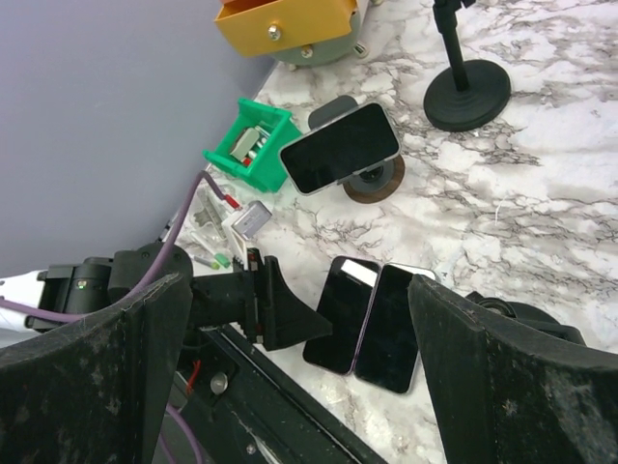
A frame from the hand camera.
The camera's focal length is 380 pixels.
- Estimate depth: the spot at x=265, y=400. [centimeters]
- about 49.9 cm
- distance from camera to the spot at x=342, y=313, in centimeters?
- about 48.3 cm
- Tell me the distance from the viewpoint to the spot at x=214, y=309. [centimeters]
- about 36.0 cm
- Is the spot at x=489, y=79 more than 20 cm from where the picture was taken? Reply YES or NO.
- YES
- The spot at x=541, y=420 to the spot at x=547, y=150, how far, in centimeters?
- about 46.6 cm
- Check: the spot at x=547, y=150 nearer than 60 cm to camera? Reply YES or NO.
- YES
